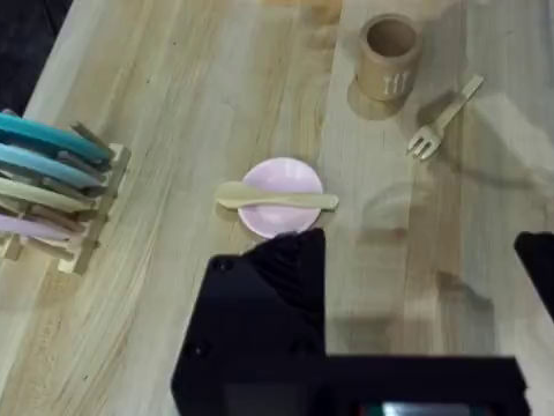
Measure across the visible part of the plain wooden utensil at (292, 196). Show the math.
Actual size ~ 11.0 cm
Endpoints: (215, 195), (337, 197)
Size in the image = sqrt((337 - 215)**2 + (197 - 195)**2) = 122 px
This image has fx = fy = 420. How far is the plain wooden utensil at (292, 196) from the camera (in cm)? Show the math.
Distance = focal length * actual size / size in the image = 420 * 11.0 / 122 = 37.9 cm
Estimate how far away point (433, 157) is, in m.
0.402
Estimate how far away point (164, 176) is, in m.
0.409
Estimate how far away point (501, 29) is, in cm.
45.1
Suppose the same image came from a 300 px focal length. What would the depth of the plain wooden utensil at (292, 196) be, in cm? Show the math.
Distance = focal length * actual size / size in the image = 300 * 11.0 / 122 = 27.0 cm
